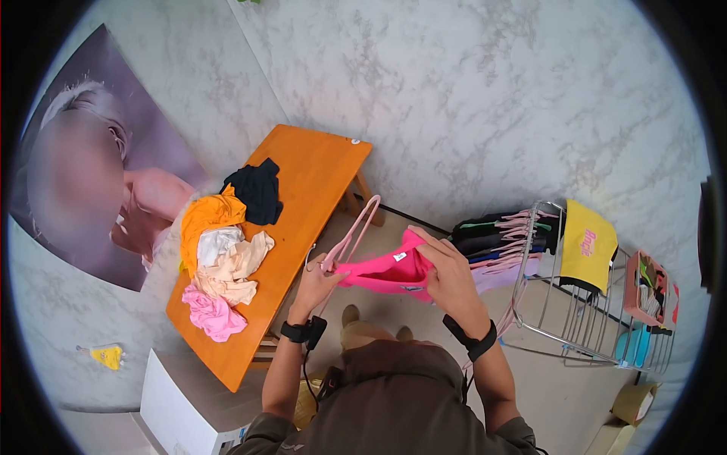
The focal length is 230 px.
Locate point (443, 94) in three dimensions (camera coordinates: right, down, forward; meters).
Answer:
(0.261, -0.454, 0.626)

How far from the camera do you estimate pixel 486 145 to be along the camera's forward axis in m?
0.71

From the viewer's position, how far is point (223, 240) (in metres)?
0.78

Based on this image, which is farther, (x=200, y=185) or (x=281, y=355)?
(x=200, y=185)

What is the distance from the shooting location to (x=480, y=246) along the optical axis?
0.74 meters

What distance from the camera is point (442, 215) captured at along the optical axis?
4.394 feet

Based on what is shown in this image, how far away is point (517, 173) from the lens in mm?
729

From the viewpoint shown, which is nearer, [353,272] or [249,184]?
[353,272]

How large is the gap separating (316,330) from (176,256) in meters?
0.84

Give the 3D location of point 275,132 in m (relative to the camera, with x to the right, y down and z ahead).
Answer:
(-0.446, -0.522, 1.054)

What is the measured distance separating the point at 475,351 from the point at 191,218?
106.2cm

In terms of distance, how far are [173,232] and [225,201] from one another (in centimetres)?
28.8

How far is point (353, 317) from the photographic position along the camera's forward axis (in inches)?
54.15

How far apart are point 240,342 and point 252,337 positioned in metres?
0.06

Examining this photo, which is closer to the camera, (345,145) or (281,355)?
(281,355)

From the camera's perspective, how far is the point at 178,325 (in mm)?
742

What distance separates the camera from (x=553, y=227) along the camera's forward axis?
0.76 m

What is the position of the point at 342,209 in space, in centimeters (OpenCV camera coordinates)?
(-12.7, -15.8, 145.3)

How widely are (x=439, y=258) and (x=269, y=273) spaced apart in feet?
2.20

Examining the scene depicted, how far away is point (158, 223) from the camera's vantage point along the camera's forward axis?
678 mm

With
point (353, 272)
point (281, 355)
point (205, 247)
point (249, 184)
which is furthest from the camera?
point (249, 184)

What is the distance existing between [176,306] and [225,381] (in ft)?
1.40

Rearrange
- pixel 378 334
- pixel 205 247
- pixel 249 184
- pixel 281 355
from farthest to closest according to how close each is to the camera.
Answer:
1. pixel 249 184
2. pixel 205 247
3. pixel 378 334
4. pixel 281 355
